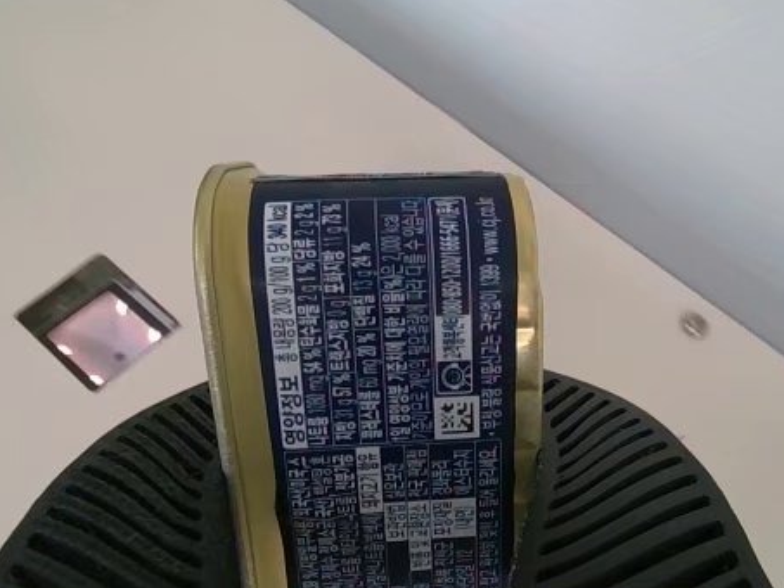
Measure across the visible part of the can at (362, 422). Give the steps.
True span ~ 4.6 cm
Edges: (219, 436), (542, 405)
Span in the image = sqrt((542 - 219)**2 + (436 - 405)**2) = 324 px
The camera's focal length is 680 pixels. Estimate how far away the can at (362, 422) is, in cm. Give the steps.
Depth = focal length * true span / span in the image = 680 * 4.6 / 324 = 9.7 cm
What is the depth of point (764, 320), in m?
0.409
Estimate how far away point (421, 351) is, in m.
0.094
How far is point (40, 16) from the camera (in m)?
0.422
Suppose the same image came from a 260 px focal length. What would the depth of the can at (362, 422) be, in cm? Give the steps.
Depth = focal length * true span / span in the image = 260 * 4.6 / 324 = 3.7 cm
